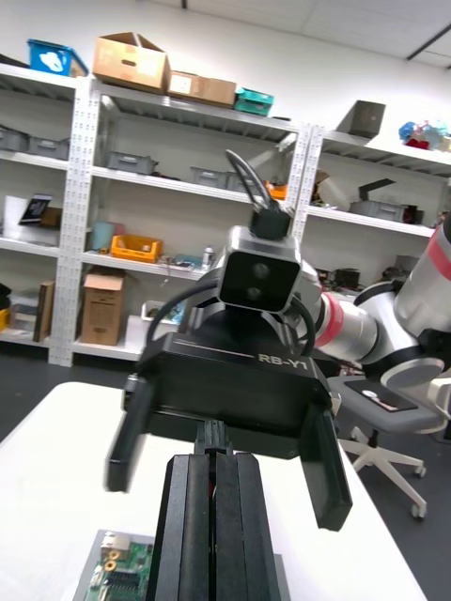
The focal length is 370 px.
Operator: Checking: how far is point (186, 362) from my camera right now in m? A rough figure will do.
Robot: The camera is 0.2 m from point (186, 362).
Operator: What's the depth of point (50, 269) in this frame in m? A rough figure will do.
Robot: Approximately 2.6 m.
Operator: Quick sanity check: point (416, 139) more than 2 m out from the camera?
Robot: yep
